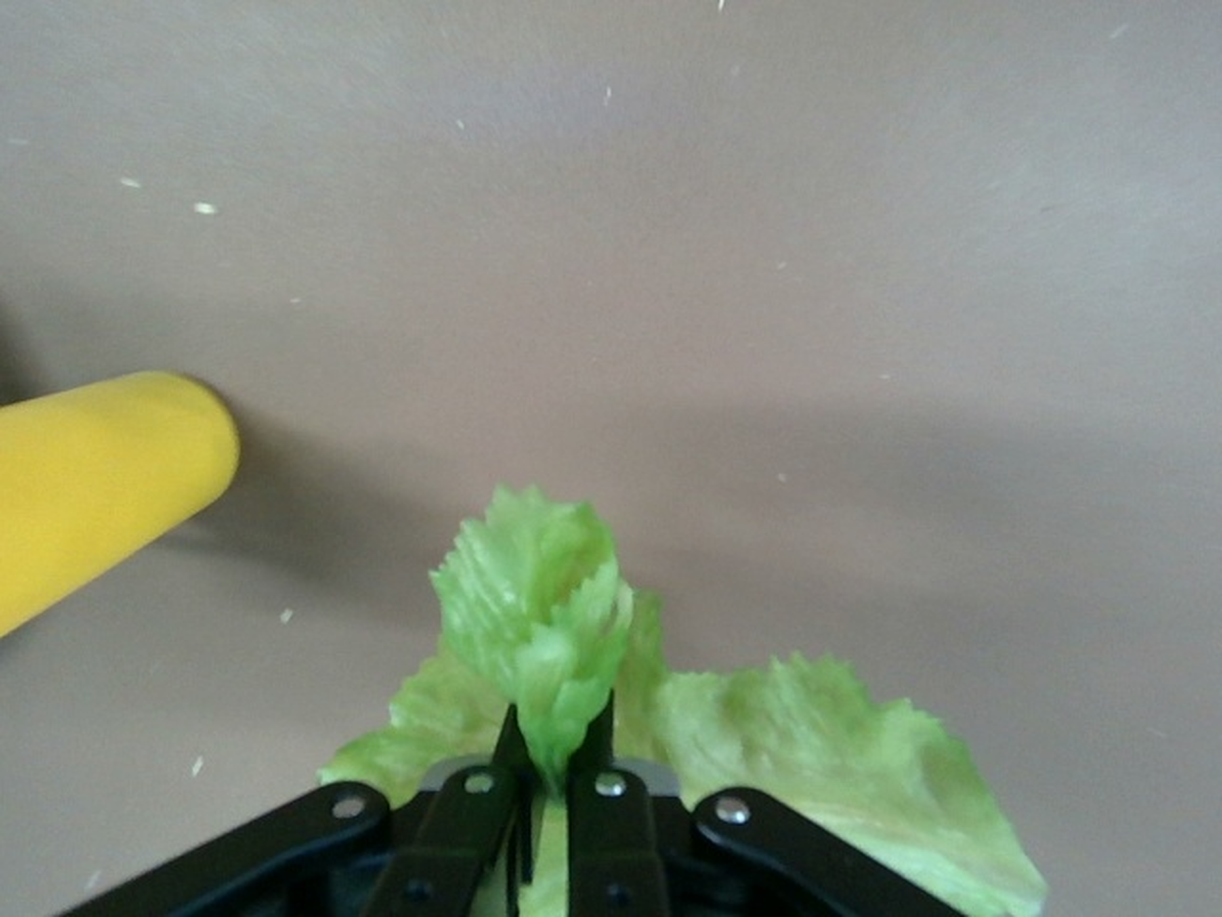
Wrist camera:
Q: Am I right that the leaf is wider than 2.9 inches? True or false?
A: False
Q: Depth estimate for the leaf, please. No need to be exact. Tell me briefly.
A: 5 inches from the camera.
